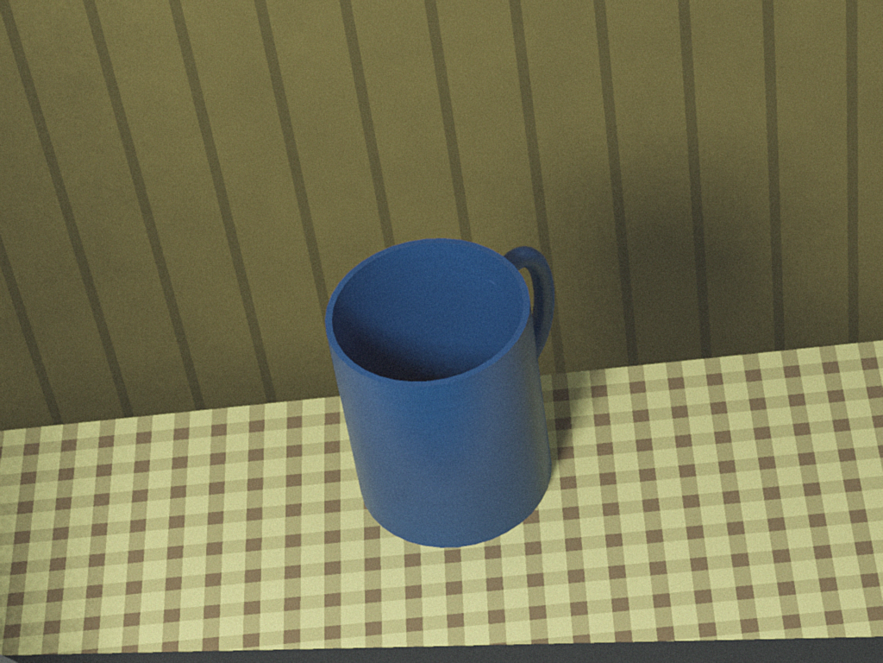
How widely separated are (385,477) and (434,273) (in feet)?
0.318

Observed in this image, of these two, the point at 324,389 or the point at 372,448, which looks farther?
the point at 324,389

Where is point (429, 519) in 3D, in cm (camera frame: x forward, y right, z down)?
(118.6, -0.5, 8.5)

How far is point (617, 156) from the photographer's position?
5.250 ft

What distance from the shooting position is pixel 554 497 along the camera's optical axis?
1213 mm

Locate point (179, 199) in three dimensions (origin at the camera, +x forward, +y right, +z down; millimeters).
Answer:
(1615, -162, -82)

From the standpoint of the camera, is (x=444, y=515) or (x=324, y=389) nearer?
(x=444, y=515)

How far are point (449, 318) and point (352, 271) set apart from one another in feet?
0.210

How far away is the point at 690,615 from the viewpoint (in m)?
1.156

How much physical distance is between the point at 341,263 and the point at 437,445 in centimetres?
52.3

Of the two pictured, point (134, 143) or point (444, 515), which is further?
point (134, 143)

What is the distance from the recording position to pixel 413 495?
1.176 meters

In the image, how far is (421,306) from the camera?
1210 mm

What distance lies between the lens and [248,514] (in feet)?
4.028

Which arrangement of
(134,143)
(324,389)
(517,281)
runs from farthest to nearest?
(324,389), (134,143), (517,281)

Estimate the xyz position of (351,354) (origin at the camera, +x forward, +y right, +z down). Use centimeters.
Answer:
(119.4, -4.1, 1.0)

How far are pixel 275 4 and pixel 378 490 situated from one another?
41.6cm

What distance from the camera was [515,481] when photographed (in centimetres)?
118.3

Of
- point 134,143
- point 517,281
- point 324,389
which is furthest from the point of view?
point 324,389

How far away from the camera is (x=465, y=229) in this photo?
5.382 ft

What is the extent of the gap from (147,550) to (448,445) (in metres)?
0.166

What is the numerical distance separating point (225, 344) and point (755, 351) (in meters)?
0.351

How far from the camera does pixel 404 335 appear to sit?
121.9 centimetres
